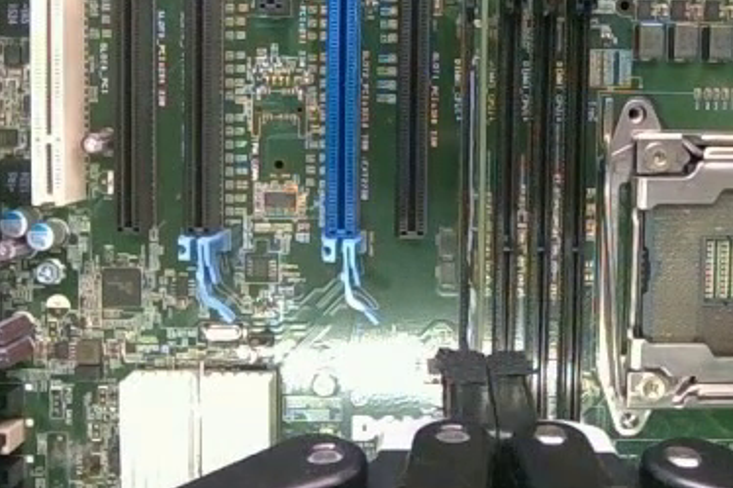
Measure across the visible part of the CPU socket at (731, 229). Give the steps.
Actual size ~ 8.3 cm
Opposite edges: (731, 134), (731, 406)
Size in pixels = 406 - 134 = 272 px
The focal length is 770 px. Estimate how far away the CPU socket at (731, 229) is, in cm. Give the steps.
Depth = focal length * actual size / size in pixels = 770 * 8.3 / 272 = 23.5 cm
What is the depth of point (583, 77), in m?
0.231
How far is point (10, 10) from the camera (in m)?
0.223
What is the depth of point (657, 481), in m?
0.098
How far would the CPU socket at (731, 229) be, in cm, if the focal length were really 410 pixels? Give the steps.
Depth = focal length * actual size / size in pixels = 410 * 8.3 / 272 = 12.5 cm
